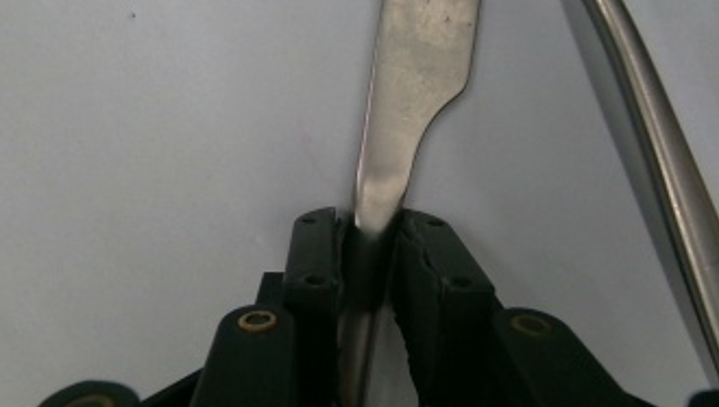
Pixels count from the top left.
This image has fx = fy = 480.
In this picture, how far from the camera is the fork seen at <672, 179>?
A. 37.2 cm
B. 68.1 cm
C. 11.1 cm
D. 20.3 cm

C.

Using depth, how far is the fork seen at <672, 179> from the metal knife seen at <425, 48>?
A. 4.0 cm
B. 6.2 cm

B.

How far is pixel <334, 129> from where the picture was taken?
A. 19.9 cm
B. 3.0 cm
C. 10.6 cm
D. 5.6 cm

C.

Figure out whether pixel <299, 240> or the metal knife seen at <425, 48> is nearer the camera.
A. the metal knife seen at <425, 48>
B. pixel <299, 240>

B.

